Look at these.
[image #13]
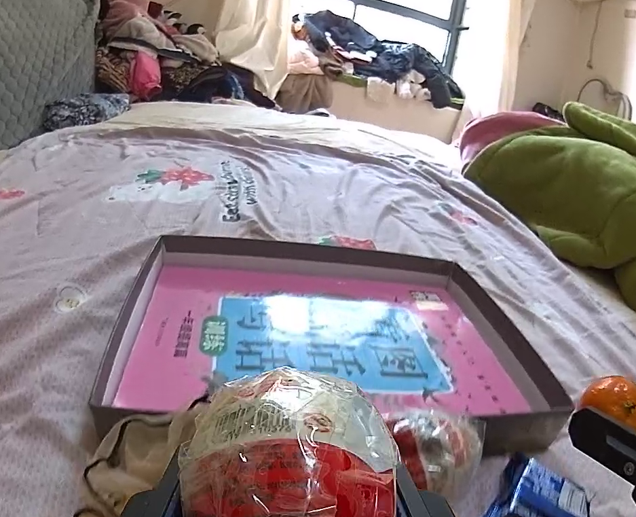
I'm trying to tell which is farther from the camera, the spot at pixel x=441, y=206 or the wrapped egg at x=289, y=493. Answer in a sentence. Between the spot at pixel x=441, y=206 and the wrapped egg at x=289, y=493, the greater distance from the camera belongs to the spot at pixel x=441, y=206.
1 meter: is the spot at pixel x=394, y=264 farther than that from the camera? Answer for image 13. No
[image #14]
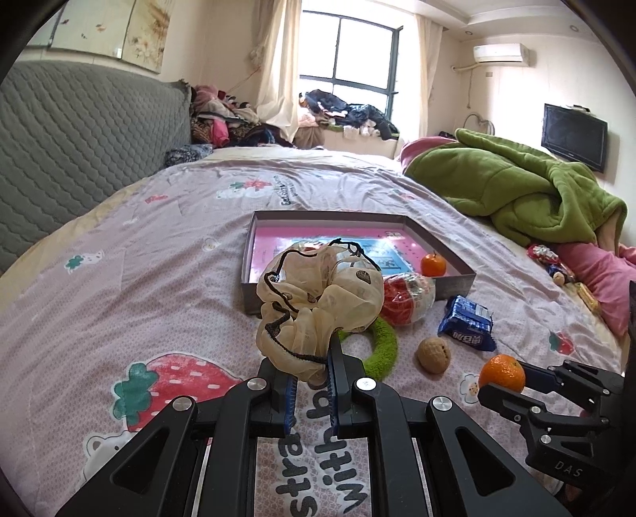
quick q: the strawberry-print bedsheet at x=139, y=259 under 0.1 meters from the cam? No
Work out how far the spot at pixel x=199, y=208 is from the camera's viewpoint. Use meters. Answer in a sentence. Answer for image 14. The camera depth at the spot at pixel x=199, y=208 is 0.475 meters.
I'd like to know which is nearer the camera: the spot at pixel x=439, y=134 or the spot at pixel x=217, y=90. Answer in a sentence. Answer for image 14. Of the two, the spot at pixel x=439, y=134 and the spot at pixel x=217, y=90, the one nearest the camera is the spot at pixel x=217, y=90.
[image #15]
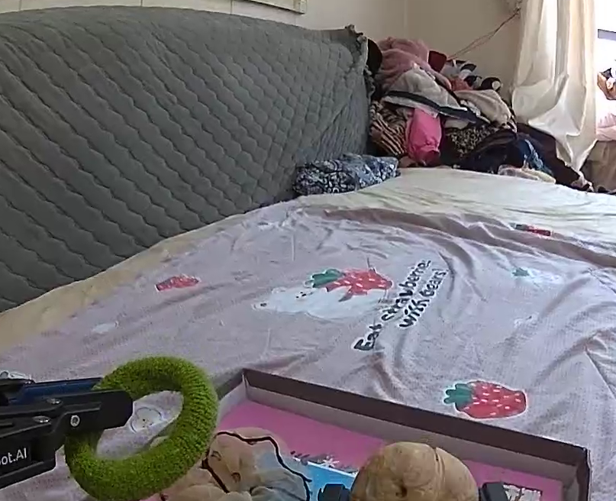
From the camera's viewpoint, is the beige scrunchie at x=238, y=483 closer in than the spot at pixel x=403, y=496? No
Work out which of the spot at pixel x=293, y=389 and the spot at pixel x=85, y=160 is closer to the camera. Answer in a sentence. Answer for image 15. The nearer to the camera, of the spot at pixel x=293, y=389 and the spot at pixel x=85, y=160, is the spot at pixel x=293, y=389.
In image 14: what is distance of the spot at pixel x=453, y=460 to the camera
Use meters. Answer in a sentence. From the lens, the spot at pixel x=453, y=460 is about 0.040 meters away.
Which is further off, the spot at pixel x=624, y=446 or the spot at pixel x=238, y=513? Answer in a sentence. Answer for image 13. As for the spot at pixel x=624, y=446 and the spot at pixel x=238, y=513, the farther away is the spot at pixel x=624, y=446.
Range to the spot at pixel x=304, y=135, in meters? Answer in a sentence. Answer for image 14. In camera coordinates, the spot at pixel x=304, y=135 has a depth of 2.442 meters.
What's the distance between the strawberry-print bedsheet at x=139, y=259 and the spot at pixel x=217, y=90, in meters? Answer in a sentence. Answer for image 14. The segment joining the strawberry-print bedsheet at x=139, y=259 and the spot at pixel x=217, y=90 has a length of 2.092 meters.
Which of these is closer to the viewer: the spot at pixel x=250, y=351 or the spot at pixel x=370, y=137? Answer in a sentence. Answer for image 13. For the spot at pixel x=250, y=351 versus the spot at pixel x=370, y=137, closer to the camera is the spot at pixel x=250, y=351.
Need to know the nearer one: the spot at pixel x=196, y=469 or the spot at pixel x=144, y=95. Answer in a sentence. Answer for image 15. In the comparison between the spot at pixel x=196, y=469 and the spot at pixel x=144, y=95, the closer to the camera is the spot at pixel x=196, y=469.
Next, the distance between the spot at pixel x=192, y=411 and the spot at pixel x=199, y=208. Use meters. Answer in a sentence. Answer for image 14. The Euclidean distance from the spot at pixel x=192, y=411 to the spot at pixel x=199, y=208 measures 0.499 meters.
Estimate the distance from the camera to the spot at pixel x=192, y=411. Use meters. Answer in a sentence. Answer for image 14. The image puts the spot at pixel x=192, y=411 at a depth of 0.060 meters.
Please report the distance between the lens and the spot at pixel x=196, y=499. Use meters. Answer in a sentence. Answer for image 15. Seen from the camera, the spot at pixel x=196, y=499 lies at a depth of 0.243 meters.
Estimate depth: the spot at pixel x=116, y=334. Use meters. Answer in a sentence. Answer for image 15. In camera coordinates, the spot at pixel x=116, y=334 has a depth of 0.567 meters.
